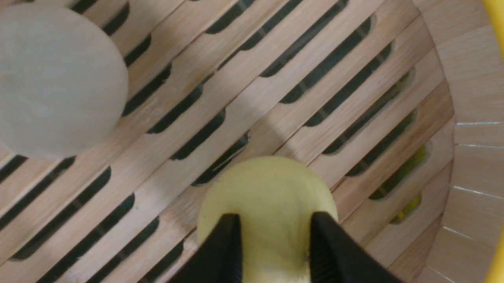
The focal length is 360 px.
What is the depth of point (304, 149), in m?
0.16
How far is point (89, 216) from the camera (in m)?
0.15
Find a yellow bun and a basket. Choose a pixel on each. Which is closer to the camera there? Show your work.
Yellow bun: at (270, 191), depth ≈ 11.2 cm
Basket: at (333, 83), depth ≈ 15.9 cm
Comparison: 11.2 < 15.9
Closer to the camera: yellow bun
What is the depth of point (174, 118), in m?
0.15
